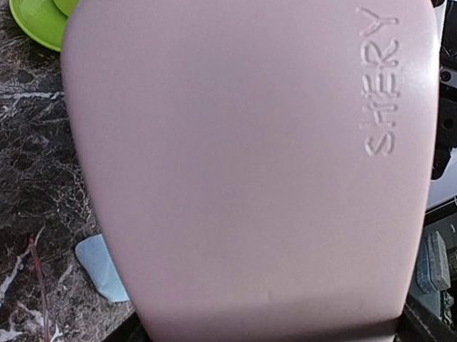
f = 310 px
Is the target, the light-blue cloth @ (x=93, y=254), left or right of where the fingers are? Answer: left
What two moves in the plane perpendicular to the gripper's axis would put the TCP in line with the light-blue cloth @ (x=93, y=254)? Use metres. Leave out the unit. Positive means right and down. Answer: -0.134, 0.065
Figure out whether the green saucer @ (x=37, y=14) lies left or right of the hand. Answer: left
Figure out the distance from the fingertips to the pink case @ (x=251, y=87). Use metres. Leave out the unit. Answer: 0.074
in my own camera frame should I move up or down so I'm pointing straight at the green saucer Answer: up
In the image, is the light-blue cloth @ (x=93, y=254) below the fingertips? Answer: no
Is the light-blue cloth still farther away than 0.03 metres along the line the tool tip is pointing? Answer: yes
